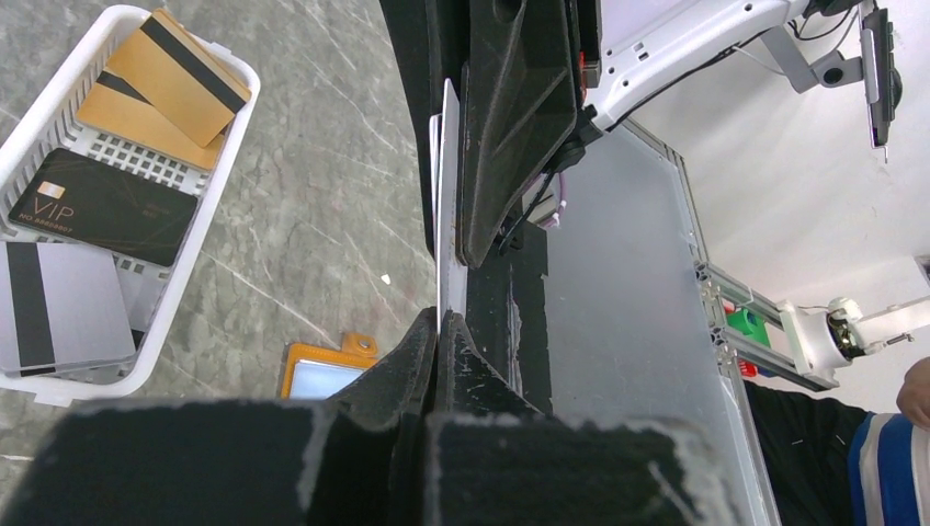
> How far is the grey striped card at <59, 308> from the end effector fingertips? A rough figure will do.
around 24 cm
> left or right for the black VIP card at <103, 207>
left
> Fingertips: closer than 2 cm to the pale card at <444, 209>? Write 1 for yes and 0 for no.
0
